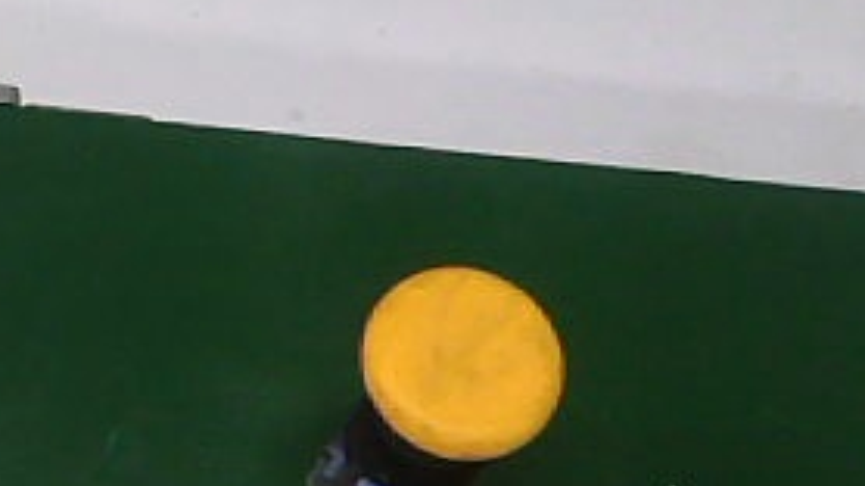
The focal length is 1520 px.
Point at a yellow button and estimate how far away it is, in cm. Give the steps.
Pixel: (462, 353)
Edges: (390, 291), (533, 434)
Span in the image = sqrt((533 - 390)^2 + (434 - 291)^2) = 202 px
Real span: about 3.8 cm
Distance from the camera = focal length * real span / span in the image = 1520 * 3.8 / 202 = 28.6 cm
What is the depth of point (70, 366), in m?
0.354
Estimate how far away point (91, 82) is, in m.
0.466
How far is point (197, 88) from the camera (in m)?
0.470
